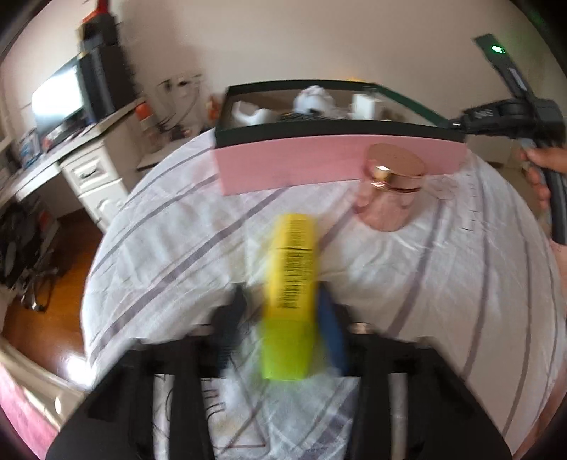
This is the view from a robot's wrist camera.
Not the pixel distance, the real one: how far is the yellow highlighter at pixel x=290, y=300 from the striped bedspread at pixel x=159, y=240? Give it in centimetres. Leave out the unit.

10.9

Can the hand, opened 1 centimeter, get around the yellow highlighter at pixel x=290, y=300? Return a boolean.

False

Calculate the distance from the rose-gold jar at pixel x=393, y=191 to the pink box at pixel x=319, y=162. Give it in centimetres. Leave out the unit.

7.3

